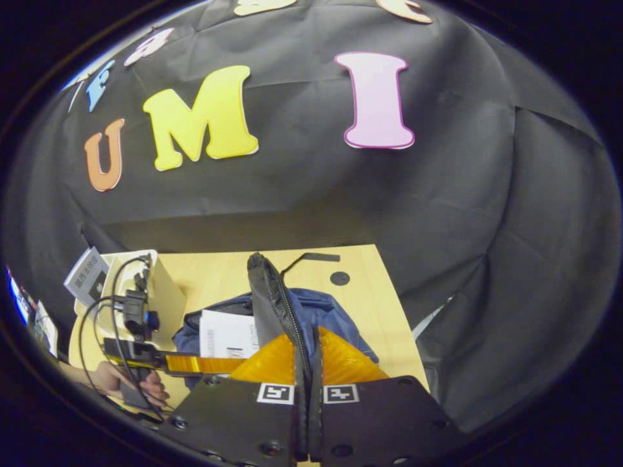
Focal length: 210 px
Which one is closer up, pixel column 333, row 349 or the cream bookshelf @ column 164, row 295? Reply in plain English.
Of pixel column 333, row 349 and the cream bookshelf @ column 164, row 295, the shallower in depth is pixel column 333, row 349.

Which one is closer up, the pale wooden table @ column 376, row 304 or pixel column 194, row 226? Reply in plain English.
Of the pale wooden table @ column 376, row 304 and pixel column 194, row 226, the shallower in depth is the pale wooden table @ column 376, row 304.

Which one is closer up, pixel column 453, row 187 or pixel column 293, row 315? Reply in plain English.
Of pixel column 453, row 187 and pixel column 293, row 315, the shallower in depth is pixel column 293, row 315.

